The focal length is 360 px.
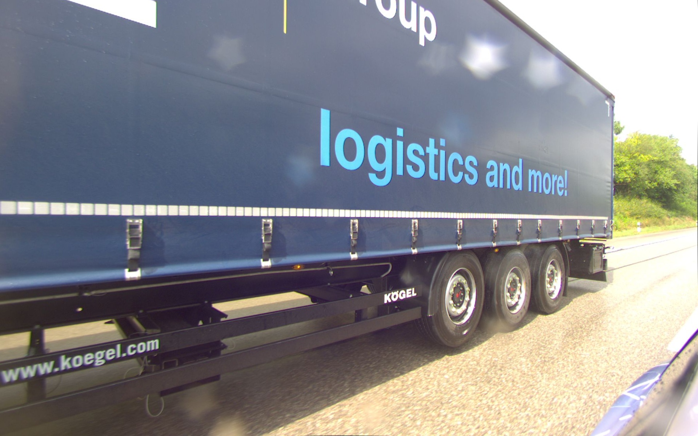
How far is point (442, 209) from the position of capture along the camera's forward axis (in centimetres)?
335

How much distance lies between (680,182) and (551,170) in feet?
312

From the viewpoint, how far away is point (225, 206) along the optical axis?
2027 millimetres

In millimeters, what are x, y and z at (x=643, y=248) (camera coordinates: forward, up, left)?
(16186, -1488, -13430)

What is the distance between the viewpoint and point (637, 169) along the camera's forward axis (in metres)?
53.4

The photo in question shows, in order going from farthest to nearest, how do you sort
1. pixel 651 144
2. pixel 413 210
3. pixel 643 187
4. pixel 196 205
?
pixel 643 187
pixel 651 144
pixel 413 210
pixel 196 205

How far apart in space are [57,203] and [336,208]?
1.54 m

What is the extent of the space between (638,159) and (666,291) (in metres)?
59.8

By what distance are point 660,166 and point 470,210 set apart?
83.4m

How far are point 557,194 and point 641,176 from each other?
65.5 meters

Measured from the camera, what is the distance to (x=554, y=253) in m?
5.38

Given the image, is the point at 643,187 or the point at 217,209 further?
the point at 643,187

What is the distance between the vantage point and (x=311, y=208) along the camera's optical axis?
95.1 inches

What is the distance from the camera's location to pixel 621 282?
8004mm

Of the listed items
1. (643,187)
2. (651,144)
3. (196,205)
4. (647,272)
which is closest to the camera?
(196,205)

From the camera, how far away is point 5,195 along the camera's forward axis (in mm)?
1456

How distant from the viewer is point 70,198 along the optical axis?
1.54 meters

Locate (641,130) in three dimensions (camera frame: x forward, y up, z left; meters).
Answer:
(55.36, 12.25, -45.60)

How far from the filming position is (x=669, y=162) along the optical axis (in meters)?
66.0

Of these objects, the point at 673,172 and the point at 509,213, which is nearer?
the point at 509,213

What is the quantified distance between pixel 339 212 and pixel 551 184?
4027 mm

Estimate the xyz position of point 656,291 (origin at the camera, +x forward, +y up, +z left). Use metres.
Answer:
(7.03, -1.45, -6.08)

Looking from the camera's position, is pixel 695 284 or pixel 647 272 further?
pixel 647 272
